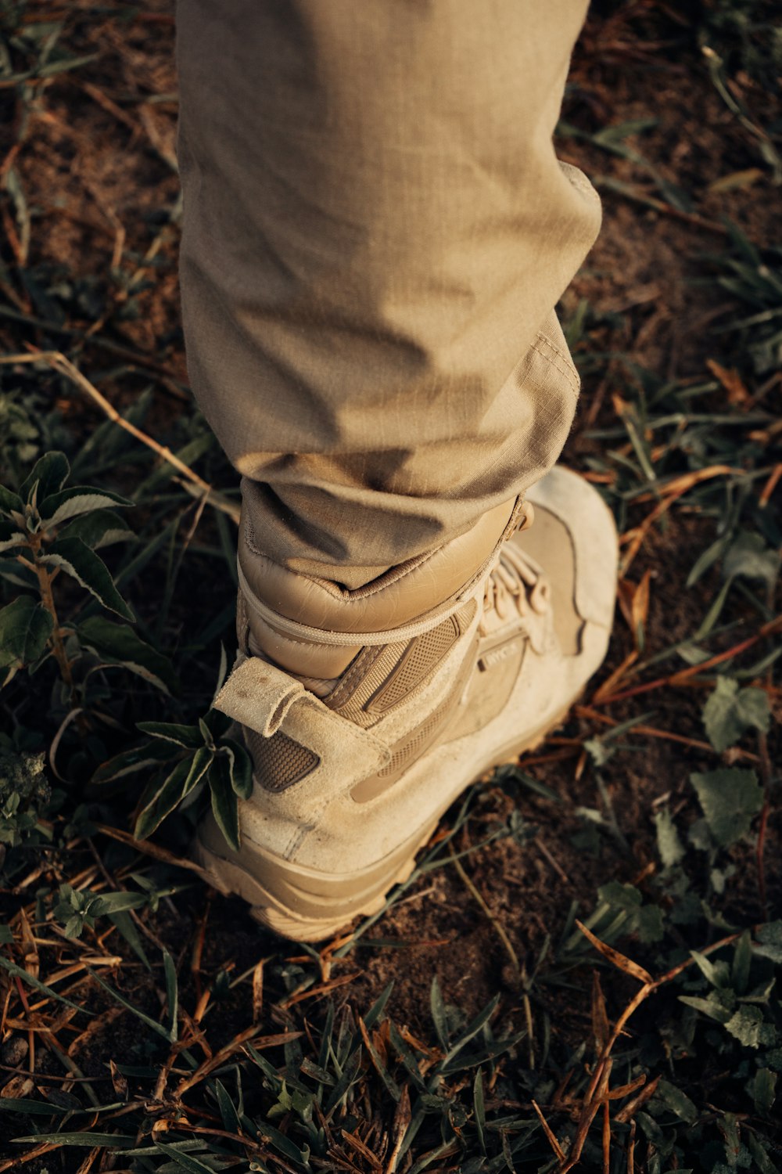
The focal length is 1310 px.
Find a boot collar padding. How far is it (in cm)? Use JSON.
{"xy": [382, 593], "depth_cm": 55.7}
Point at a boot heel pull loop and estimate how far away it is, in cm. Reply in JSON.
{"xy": [258, 695], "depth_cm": 57.7}
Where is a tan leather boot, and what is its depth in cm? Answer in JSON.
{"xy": [399, 697], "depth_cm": 61.5}
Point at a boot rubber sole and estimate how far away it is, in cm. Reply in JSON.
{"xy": [345, 891], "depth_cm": 66.4}
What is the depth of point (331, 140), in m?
0.449
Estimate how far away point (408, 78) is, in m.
0.440
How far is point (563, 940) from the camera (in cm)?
70.6
